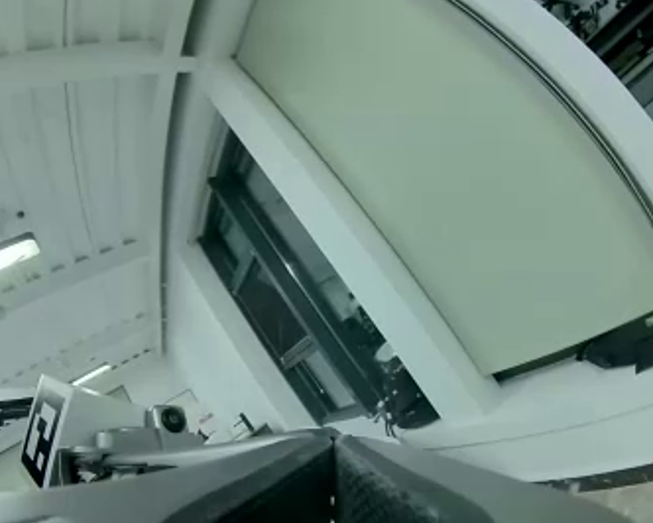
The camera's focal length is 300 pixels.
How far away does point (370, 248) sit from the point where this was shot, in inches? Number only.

42.0

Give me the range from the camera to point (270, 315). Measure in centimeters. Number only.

227.0

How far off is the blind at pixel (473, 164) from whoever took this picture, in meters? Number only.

0.814

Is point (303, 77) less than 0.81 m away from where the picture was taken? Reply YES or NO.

NO

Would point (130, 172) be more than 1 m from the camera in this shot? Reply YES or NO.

YES

